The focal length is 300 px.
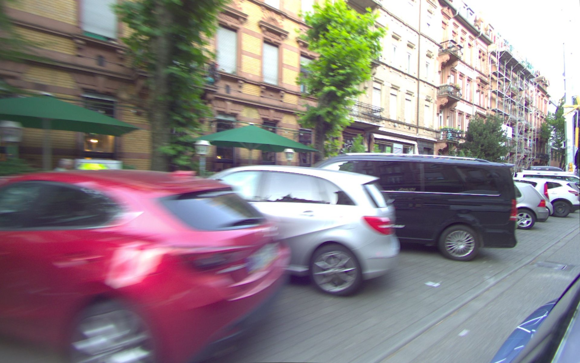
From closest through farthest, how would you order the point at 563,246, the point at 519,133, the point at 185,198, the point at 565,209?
the point at 185,198 < the point at 563,246 < the point at 565,209 < the point at 519,133

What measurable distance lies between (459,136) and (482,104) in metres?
6.52

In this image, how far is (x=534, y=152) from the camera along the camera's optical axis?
140 ft

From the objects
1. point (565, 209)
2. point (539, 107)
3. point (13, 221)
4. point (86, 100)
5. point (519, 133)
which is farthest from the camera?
point (539, 107)

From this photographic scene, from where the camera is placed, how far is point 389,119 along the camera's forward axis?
21074 millimetres

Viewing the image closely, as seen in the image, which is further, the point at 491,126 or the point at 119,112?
the point at 491,126

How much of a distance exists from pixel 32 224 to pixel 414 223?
5502 millimetres

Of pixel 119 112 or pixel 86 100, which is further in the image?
pixel 119 112

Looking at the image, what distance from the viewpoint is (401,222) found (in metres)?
5.71

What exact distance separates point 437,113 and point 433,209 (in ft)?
76.0

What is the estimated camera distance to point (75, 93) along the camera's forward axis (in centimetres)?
961

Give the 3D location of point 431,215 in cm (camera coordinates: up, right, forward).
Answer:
(-67, 272, 560)

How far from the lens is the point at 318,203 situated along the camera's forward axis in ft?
12.6

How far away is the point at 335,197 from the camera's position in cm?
390

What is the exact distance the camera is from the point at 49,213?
90.9 inches

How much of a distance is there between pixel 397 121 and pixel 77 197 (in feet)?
72.0

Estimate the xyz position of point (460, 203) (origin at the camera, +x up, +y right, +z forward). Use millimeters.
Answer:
(-451, 3195, 5497)

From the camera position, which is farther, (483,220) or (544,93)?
(544,93)

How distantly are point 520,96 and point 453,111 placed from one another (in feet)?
59.5

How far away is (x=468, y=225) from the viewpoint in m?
5.52

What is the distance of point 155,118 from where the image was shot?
27.4 ft

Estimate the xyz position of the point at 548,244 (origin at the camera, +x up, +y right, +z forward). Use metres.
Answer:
(-1.52, 6.23, 7.13)

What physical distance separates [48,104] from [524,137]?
171ft
